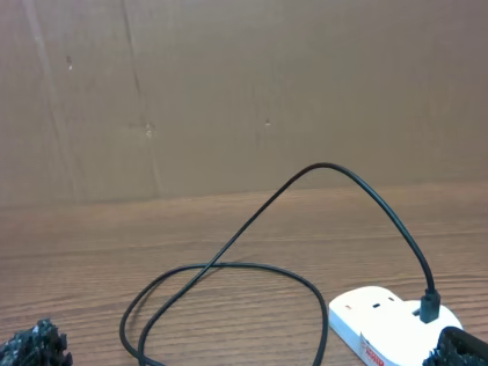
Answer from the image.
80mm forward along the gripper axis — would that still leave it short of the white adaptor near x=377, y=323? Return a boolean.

True

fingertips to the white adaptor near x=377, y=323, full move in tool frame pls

87mm right, 116mm down, 138mm forward.

